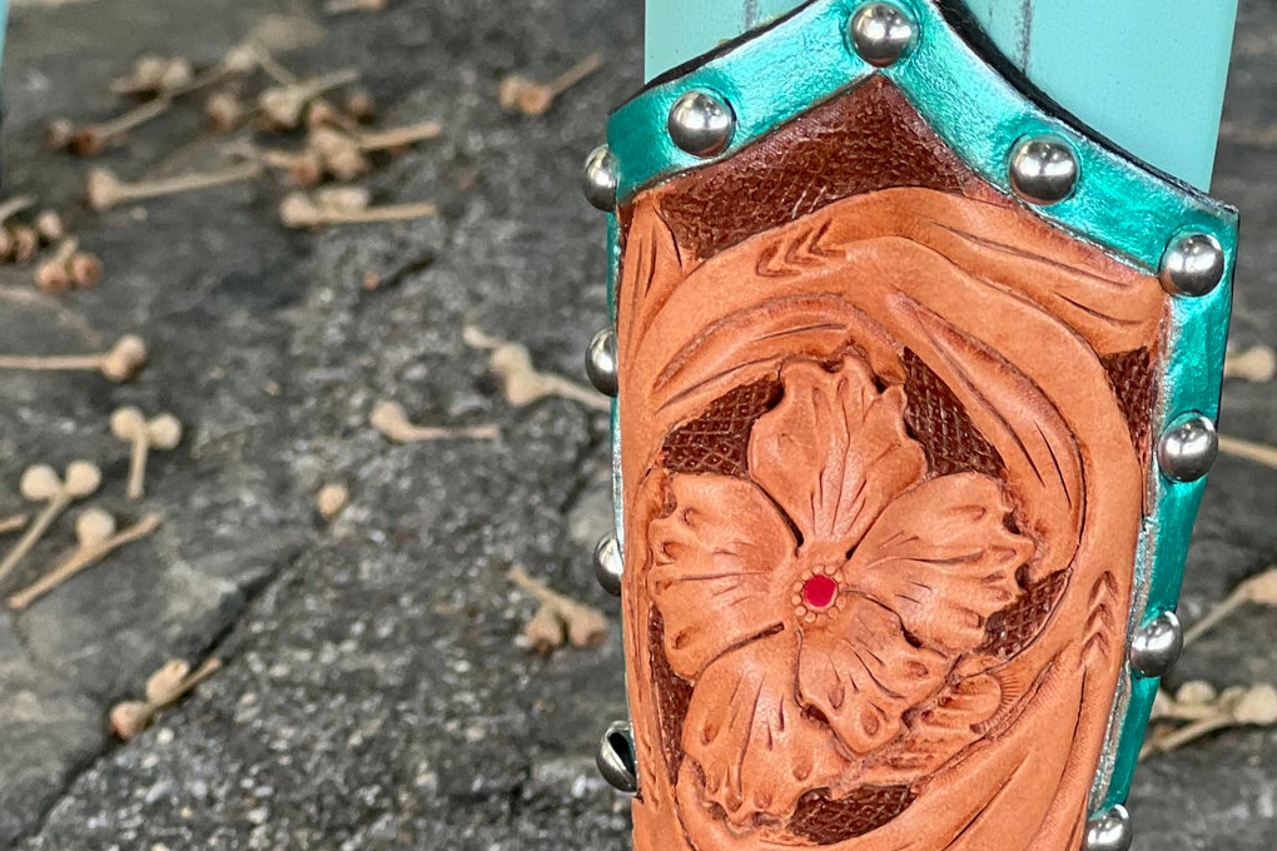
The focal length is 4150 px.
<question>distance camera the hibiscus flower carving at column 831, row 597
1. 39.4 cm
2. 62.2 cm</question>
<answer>1. 39.4 cm</answer>
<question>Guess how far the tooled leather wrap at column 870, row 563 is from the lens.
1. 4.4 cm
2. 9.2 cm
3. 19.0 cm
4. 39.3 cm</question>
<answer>4. 39.3 cm</answer>
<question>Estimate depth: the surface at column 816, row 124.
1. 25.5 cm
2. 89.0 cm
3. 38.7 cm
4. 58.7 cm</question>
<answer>3. 38.7 cm</answer>
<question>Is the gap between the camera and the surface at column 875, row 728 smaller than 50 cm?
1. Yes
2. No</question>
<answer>1. Yes</answer>
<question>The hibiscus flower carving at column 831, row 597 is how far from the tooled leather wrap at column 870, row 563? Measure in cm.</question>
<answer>0.5 cm</answer>
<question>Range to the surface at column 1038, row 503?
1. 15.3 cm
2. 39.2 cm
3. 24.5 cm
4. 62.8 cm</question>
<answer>2. 39.2 cm</answer>
